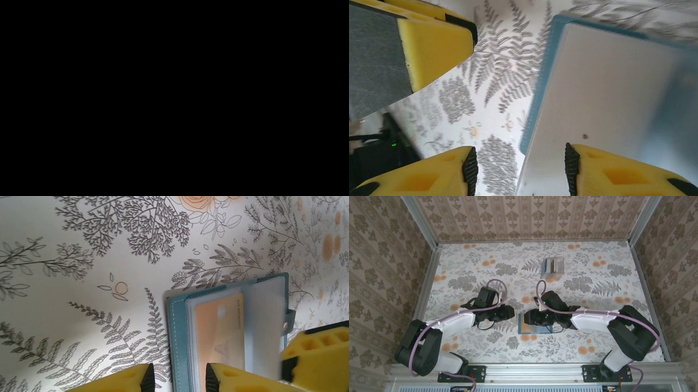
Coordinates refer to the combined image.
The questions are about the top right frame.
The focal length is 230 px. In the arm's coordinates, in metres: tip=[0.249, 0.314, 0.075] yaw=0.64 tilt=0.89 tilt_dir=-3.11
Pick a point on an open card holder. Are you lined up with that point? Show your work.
Open card holder: pixel (609, 82)
Spot straight below the gripper: (591, 128)
Error right in the image ≈ 0.011 m
Error up in the image ≈ 0.029 m
Image right, in the arm's axes = (cos(yaw), sin(yaw)) = (cos(0.64), sin(0.64)) = (0.802, 0.597)
Image up, in the arm's axes = (-sin(yaw), cos(yaw)) = (-0.597, 0.802)
Move = error right × image right + error up × image up = 0.011 × (0.802, 0.597) + 0.029 × (-0.597, 0.802) = (-0.008, 0.030) m
Goal = tip + move = (0.249, 0.314) + (-0.008, 0.030) = (0.241, 0.344) m
Length of the move = √((-0.008)² + 0.030²) = 0.031 m
Lined up (within 0.02 m)? 0.031 ≥ 0.02, so no
